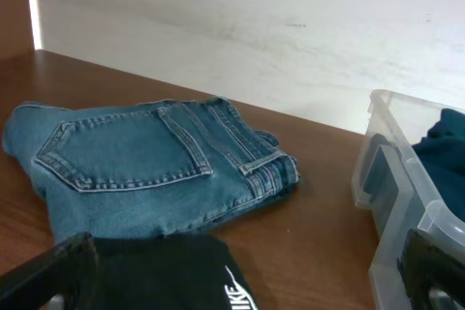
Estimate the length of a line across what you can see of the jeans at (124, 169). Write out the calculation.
Physical size ~ 26.7 cm
Endpoints: (25, 172), (296, 166)
Size in the image = sqrt((296 - 25)**2 + (172 - 166)**2) = 271 px
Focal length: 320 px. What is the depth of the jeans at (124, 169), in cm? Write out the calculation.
Distance = focal length * physical size / size in the image = 320 * 26.7 / 271 = 31.5 cm
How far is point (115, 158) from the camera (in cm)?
30.9
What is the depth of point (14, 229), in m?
0.283
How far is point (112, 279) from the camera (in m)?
0.208
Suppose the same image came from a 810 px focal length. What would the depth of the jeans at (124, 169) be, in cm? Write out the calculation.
Distance = focal length * physical size / size in the image = 810 * 26.7 / 271 = 79.8 cm
